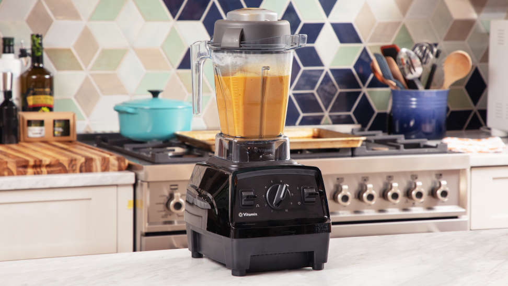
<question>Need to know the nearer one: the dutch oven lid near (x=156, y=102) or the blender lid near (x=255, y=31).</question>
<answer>The blender lid</answer>
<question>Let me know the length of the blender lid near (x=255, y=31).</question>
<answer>16cm</answer>
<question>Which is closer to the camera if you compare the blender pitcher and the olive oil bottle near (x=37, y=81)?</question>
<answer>The blender pitcher</answer>
